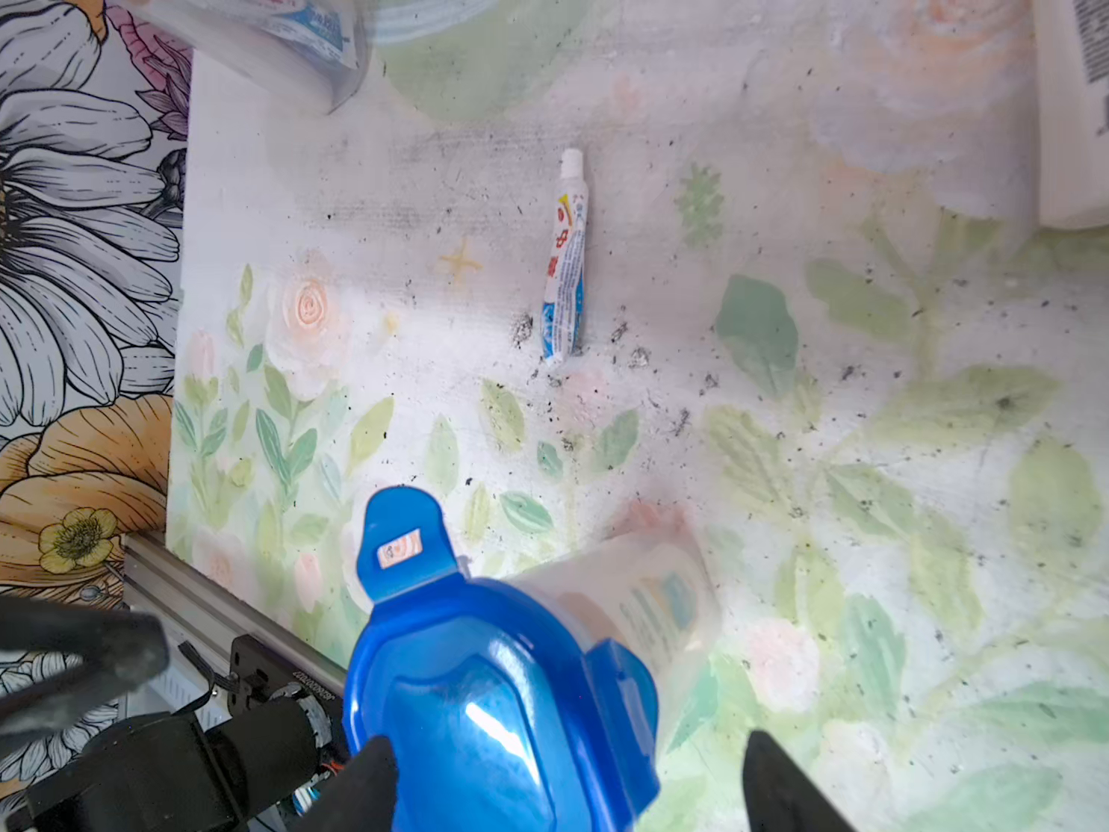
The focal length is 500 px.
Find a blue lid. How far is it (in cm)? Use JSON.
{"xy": [517, 723], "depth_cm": 12.4}
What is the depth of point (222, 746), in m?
0.308
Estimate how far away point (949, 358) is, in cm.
19.4
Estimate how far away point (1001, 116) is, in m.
0.181
